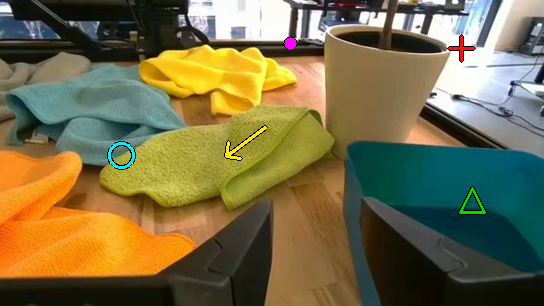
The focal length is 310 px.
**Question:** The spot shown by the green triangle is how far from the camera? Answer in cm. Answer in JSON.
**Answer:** {"estimate_cm": 30.7}

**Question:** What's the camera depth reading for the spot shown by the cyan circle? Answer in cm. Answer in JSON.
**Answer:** {"estimate_cm": 33.3}

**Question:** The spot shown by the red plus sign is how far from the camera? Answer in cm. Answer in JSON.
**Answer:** {"estimate_cm": 471.3}

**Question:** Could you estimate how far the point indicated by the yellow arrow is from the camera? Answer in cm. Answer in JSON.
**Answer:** {"estimate_cm": 32.6}

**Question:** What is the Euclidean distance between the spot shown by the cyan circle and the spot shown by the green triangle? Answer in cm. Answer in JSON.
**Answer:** {"estimate_cm": 36.5}

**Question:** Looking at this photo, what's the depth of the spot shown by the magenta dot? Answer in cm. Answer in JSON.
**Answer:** {"estimate_cm": 80.2}

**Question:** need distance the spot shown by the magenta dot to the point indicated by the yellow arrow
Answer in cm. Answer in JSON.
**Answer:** {"estimate_cm": 56.1}

